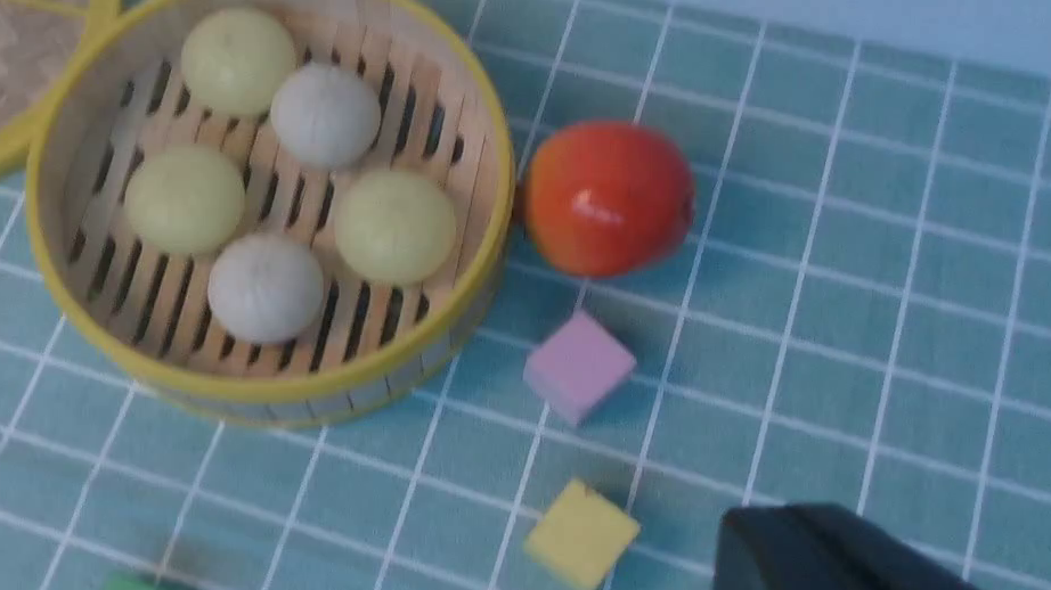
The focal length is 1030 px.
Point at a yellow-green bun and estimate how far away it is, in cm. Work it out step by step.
Location: (185, 187)
Opposite edges: (125, 199), (243, 199)
Apparent size = 243 - 125 = 118 px
True size: about 5.4 cm
Distance = focal length * true size / apparent size = 1030 * 5.4 / 118 = 47.1 cm
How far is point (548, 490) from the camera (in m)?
0.473
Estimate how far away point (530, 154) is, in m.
0.530
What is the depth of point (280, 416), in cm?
47.2
